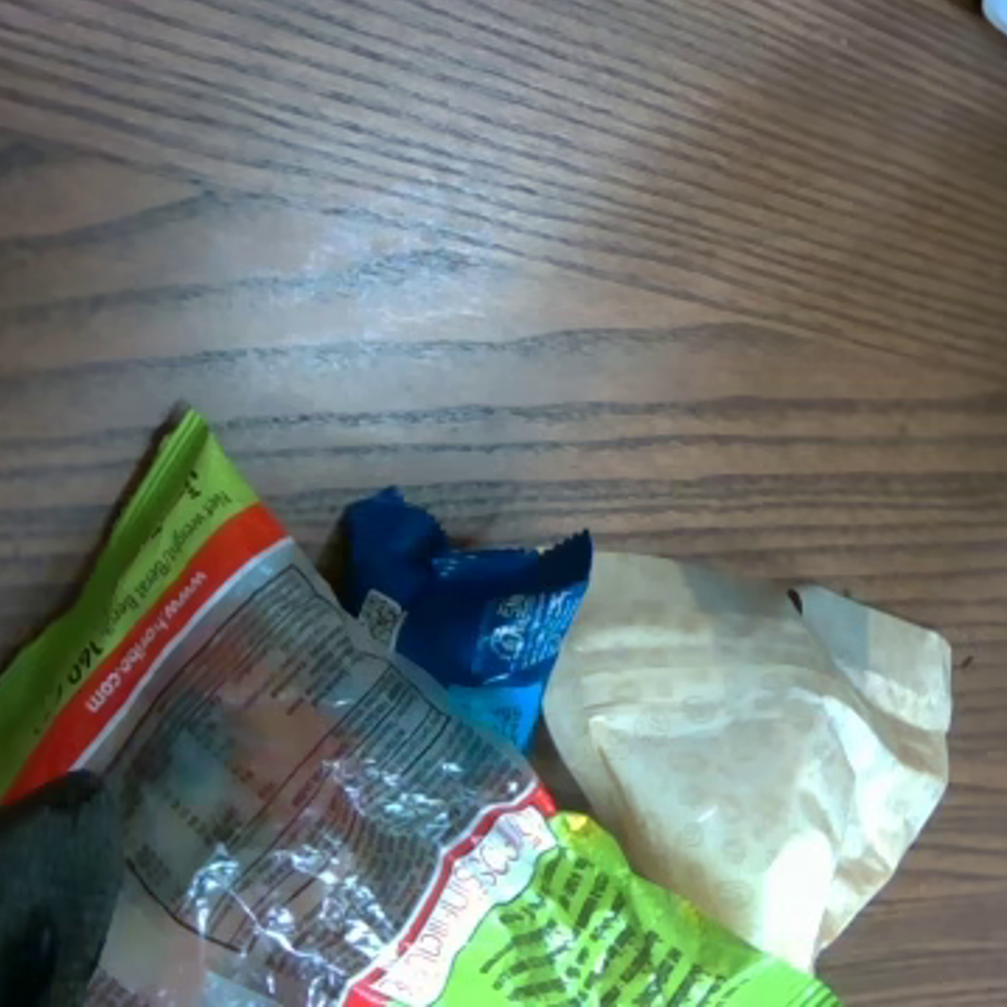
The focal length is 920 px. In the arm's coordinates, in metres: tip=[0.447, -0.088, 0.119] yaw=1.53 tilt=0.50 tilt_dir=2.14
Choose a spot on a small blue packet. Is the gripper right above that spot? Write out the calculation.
Small blue packet: at (467, 610)
Where the gripper would land: (377, 587)
Error right in the image ≈ 0.014 m
Error up in the image ≈ -0.002 m
Image right, in the arm's axes = (cos(yaw), sin(yaw)) = (cos(1.53), sin(1.53)) = (0.041, 0.999)
Image up, in the arm's axes = (-sin(yaw), cos(yaw)) = (-0.999, 0.041)
Move = error right · image right + error up · image up = 0.014 · (0.041, 0.999) + (-0.002) · (-0.999, 0.041) = (0.003, 0.014) m
Goal = tip + move = (0.447, -0.088) + (0.003, 0.014) = (0.450, -0.074) m
Length of the move = √(0.003² + 0.014²) = 0.014 m
Lined up (within 0.02 m)? 0.014 < 0.02, so yes
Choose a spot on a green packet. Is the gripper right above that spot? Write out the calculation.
Green packet: at (363, 868)
Where the gripper would land: (377, 587)
Error right in the image ≈ -0.011 m
Error up in the image ≈ -0.041 m
Image right, in the arm's axes = (cos(yaw), sin(yaw)) = (cos(1.53), sin(1.53)) = (0.041, 0.999)
Image up, in the arm's axes = (-sin(yaw), cos(yaw)) = (-0.999, 0.041)
Move = error right · image right + error up · image up = -0.011 · (0.041, 0.999) + (-0.041) · (-0.999, 0.041) = (0.041, -0.013) m
Goal = tip + move = (0.447, -0.088) + (0.041, -0.013) = (0.488, -0.101) m
Length of the move = √(0.041² + (-0.013)²) = 0.043 m
Lined up (within 0.02 m)? 0.043 ≥ 0.02, so no
